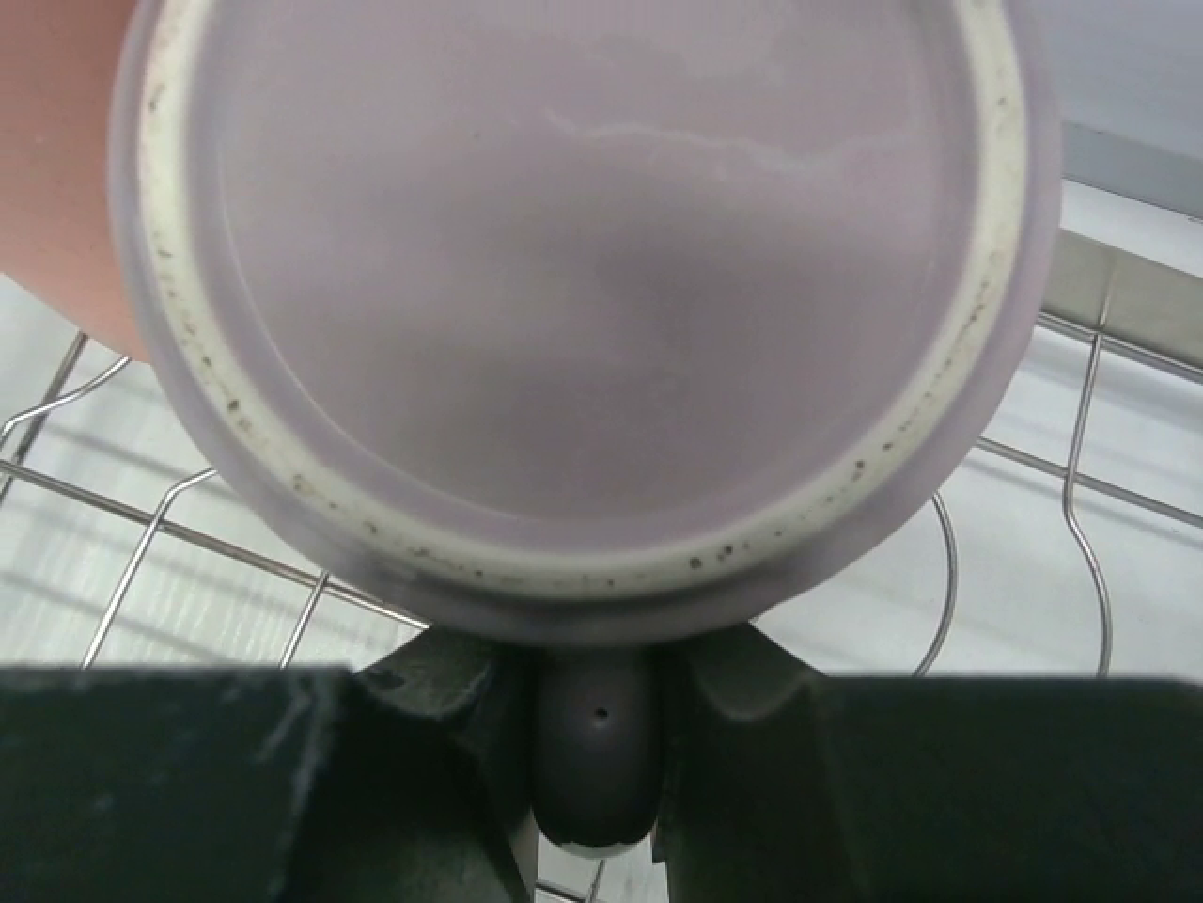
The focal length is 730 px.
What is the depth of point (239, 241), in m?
0.076
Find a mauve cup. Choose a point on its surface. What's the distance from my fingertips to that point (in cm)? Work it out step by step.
Where the fingertips would meet: at (597, 543), depth ≈ 14.9 cm
Mauve cup: at (583, 318), depth ≈ 7.6 cm
Ahead = object depth − fingertip depth = 7.6 − 14.9 = -7.3 cm
Right of the fingertips ≈ -0.1 cm
Down from the fingertips ≈ -3.2 cm
Distance = √(ahead² + right² + down²) = √((-7.3)² + (-0.1)² + (-3.2)²) = 8.0 cm
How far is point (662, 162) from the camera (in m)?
0.076
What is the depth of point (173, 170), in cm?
7.4
